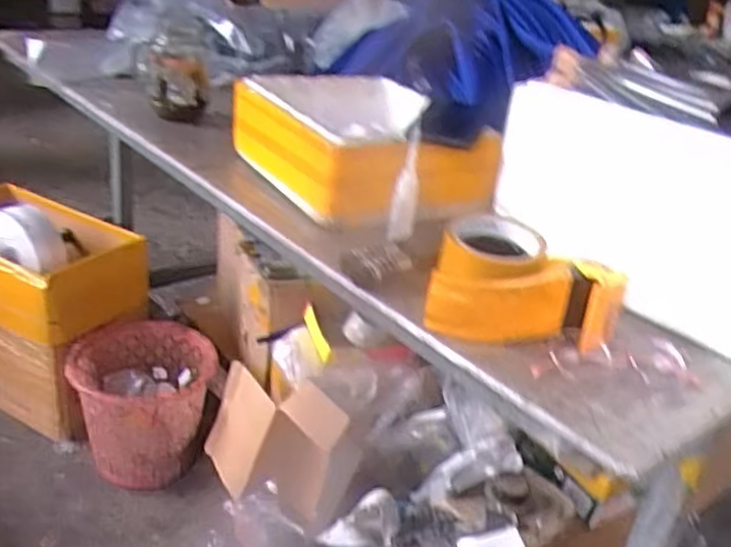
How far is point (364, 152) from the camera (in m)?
0.871
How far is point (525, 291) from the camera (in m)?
0.615
